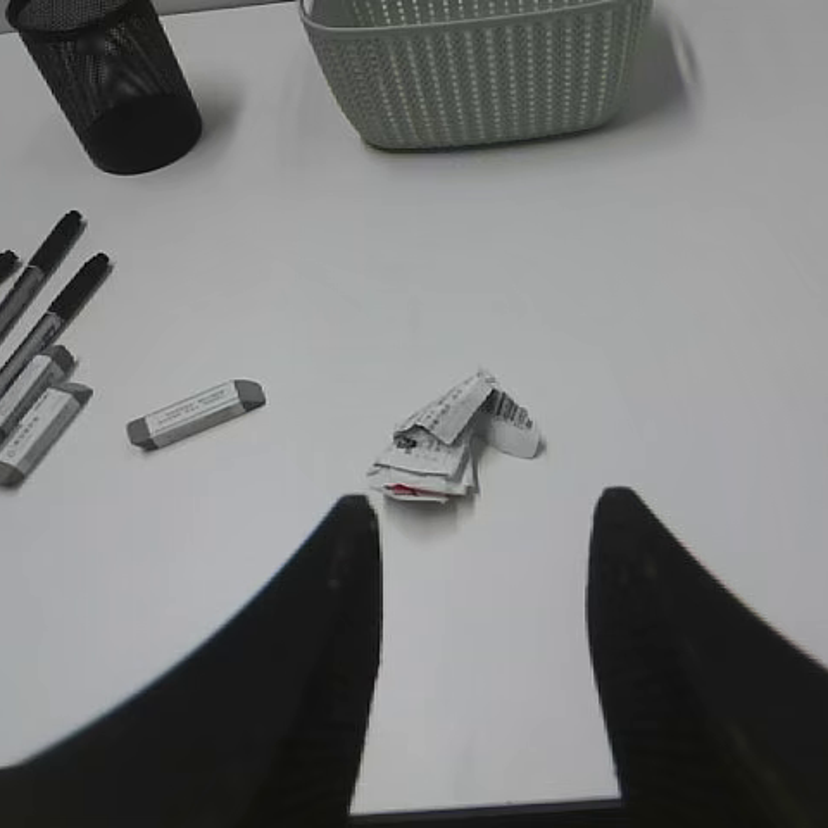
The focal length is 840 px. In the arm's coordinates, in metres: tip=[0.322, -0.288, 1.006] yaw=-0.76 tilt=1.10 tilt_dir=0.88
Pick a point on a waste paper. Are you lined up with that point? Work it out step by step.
Waste paper: pixel (449, 440)
Spot straight below the gripper: below the picture
Gap right in the picture: about -0.039 m
Gap up in the picture: about 0.145 m
Picture right, in the arm's axes = (cos(yaw), sin(yaw)) = (cos(-0.76), sin(-0.76)) = (0.725, -0.689)
Picture up, in the arm's axes = (-sin(yaw), cos(yaw)) = (0.689, 0.725)
Move = gap right * picture right + gap up * picture up = -0.039 * (0.725, -0.689) + 0.145 * (0.689, 0.725) = (0.072, 0.132) m
Goal = tip + move = (0.322, -0.288) + (0.072, 0.132) = (0.394, -0.156) m
Distance to move = sqrt(0.072^2 + 0.132^2) = 0.150 m
Lined up (within 0.02 m)? 0.150 >= 0.02, so no
